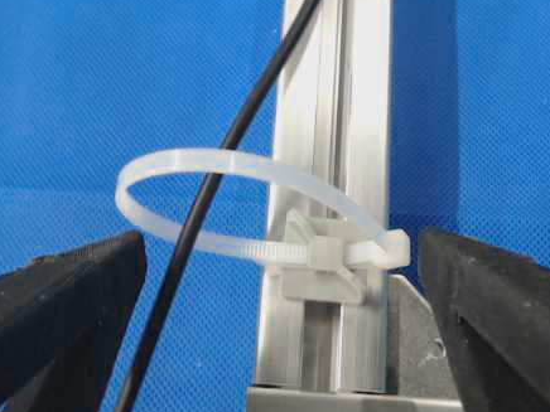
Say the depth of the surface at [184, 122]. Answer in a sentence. I'd say 24 centimetres.
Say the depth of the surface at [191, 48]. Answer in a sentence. I'd say 25 centimetres.
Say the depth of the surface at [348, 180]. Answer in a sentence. I'd say 20 centimetres.
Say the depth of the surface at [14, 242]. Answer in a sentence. I'd say 22 centimetres.
